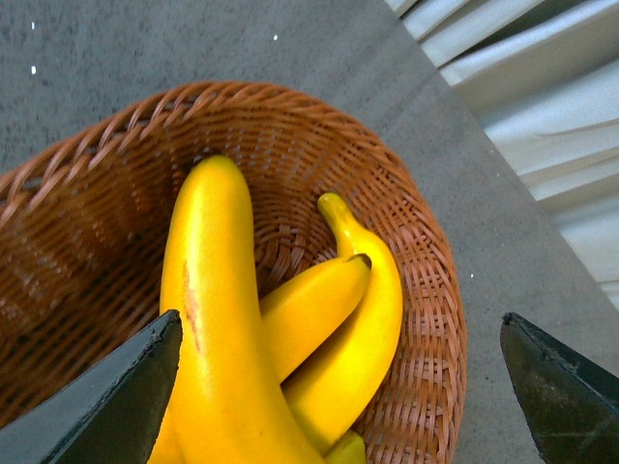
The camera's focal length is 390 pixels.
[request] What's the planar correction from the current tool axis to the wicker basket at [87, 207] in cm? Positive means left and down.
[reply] 9.7, -0.3
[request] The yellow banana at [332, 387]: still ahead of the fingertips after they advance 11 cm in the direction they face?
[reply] no
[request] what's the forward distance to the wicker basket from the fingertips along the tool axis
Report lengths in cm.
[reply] 6.3
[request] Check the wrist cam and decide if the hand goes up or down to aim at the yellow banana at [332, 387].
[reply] down
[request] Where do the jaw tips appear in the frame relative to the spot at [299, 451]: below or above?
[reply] above
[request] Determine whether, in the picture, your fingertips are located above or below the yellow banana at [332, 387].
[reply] above
